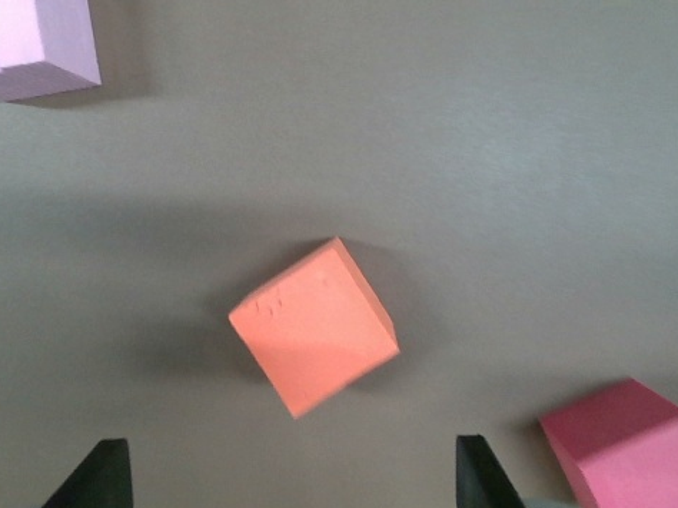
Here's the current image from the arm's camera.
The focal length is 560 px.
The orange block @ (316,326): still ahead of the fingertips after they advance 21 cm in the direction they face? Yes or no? No
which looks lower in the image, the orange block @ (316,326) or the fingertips The fingertips
